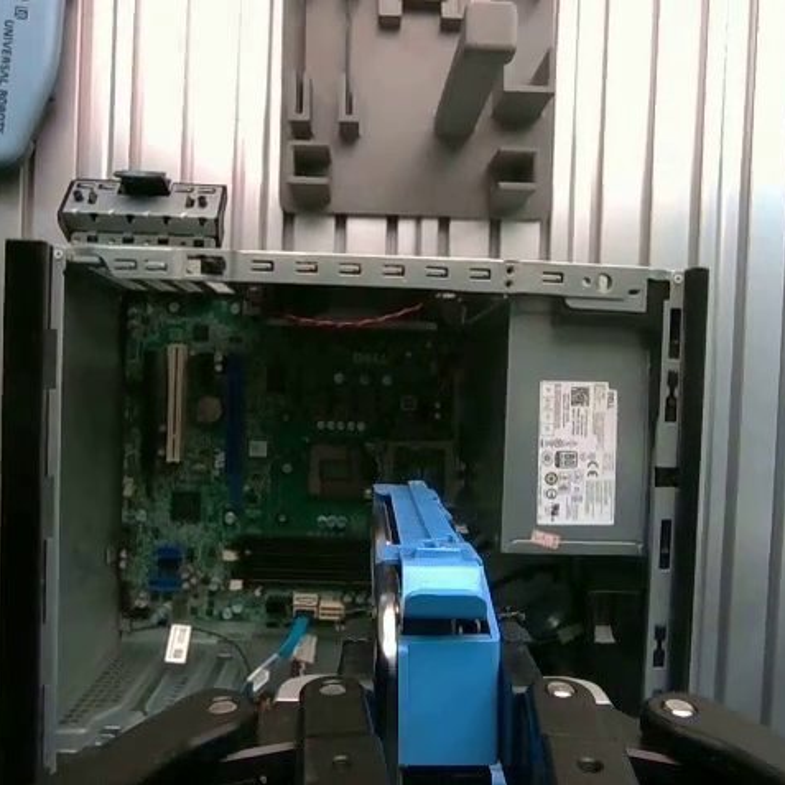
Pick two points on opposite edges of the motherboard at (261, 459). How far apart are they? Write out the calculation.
Physical size ≈ 24.6 cm
Edges: (124, 456), (458, 464)
Size in pixels = √((458 - 124)² + (464 - 456)²) = 334 px
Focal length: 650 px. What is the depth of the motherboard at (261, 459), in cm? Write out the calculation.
Distance = focal length · physical size / size in pixels = 650 · 24.6 / 334 = 47.9 cm
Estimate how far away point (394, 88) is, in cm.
49.2
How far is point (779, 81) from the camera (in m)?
0.512
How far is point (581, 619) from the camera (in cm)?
49.8
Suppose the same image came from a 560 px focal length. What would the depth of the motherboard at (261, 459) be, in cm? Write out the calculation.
Distance = focal length · physical size / size in pixels = 560 · 24.6 / 334 = 41.2 cm
